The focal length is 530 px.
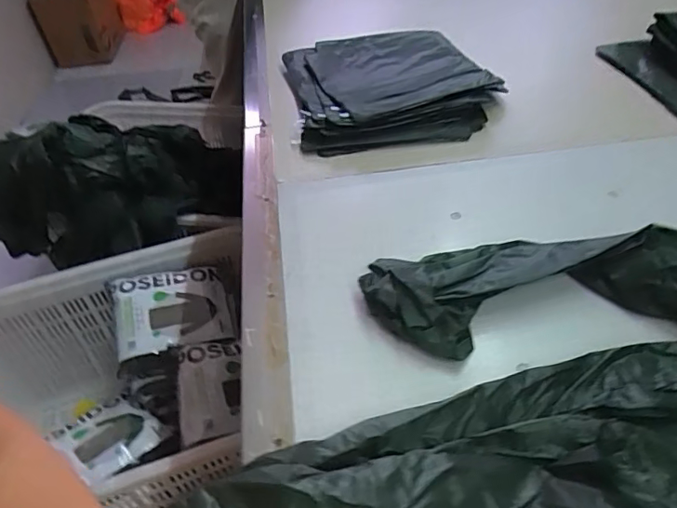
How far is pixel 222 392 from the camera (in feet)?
3.547

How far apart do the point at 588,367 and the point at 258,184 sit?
496 mm

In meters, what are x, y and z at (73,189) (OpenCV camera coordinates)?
(-0.649, -0.158, 1.284)

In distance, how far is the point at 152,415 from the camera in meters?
1.241

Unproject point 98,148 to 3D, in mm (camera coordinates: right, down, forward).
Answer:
(-607, -267, 1327)

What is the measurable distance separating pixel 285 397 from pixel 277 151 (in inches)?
16.88

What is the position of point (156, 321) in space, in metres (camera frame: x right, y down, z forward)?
(-0.409, 0.152, 1.184)

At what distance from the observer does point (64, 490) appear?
293 mm

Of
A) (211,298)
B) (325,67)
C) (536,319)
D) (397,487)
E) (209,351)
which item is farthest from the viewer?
(211,298)

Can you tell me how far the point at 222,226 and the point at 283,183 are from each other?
58.1cm

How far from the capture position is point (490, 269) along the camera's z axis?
1.934 ft

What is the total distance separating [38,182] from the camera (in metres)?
1.303

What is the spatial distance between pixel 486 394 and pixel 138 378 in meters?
0.948

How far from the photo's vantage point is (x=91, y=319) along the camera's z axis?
4.277ft

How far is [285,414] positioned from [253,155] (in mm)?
458

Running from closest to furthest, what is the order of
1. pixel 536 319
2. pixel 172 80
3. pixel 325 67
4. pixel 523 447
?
1. pixel 523 447
2. pixel 536 319
3. pixel 325 67
4. pixel 172 80

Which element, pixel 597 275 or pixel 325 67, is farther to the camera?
pixel 325 67

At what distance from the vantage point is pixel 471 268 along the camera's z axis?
59.1 cm

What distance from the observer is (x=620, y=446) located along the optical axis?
17.50 inches

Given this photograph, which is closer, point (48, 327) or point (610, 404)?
point (610, 404)

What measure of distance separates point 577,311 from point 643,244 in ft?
0.334

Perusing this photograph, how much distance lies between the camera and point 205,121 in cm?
168.6

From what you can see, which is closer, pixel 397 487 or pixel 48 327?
pixel 397 487
